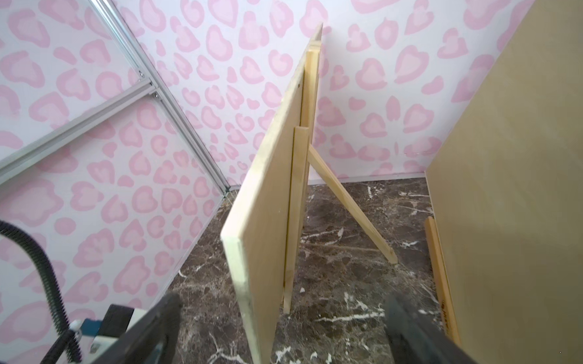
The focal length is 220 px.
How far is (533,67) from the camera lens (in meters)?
0.260

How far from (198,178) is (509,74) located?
77.5 centimetres

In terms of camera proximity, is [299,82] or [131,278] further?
[131,278]

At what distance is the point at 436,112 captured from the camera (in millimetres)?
476

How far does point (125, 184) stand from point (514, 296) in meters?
0.734

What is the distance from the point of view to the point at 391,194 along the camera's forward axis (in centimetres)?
53.1

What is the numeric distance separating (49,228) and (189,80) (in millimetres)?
446

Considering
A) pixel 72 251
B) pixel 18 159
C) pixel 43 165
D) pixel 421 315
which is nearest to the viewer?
pixel 421 315

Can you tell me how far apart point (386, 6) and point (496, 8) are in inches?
6.33

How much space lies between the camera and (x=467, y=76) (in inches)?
16.61

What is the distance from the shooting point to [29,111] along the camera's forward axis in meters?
0.409

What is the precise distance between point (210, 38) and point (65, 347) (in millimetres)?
560

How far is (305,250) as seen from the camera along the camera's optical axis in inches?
19.68

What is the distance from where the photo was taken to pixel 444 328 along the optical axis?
0.328m

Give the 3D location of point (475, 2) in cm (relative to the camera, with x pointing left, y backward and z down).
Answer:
(-28.8, -36.0, -26.5)

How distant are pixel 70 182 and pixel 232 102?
408mm

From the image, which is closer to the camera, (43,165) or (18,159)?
(18,159)

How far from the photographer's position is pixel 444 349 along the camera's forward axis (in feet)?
0.219

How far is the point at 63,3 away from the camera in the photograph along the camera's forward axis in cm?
45.7

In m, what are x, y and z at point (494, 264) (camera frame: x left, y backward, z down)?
(-0.217, -0.250, 0.082)

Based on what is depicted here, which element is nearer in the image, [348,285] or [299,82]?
[299,82]

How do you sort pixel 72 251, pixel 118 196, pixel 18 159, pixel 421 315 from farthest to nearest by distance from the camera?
pixel 118 196 → pixel 72 251 → pixel 18 159 → pixel 421 315

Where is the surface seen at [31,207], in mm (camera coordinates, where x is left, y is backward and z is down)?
(512, -408, 47)
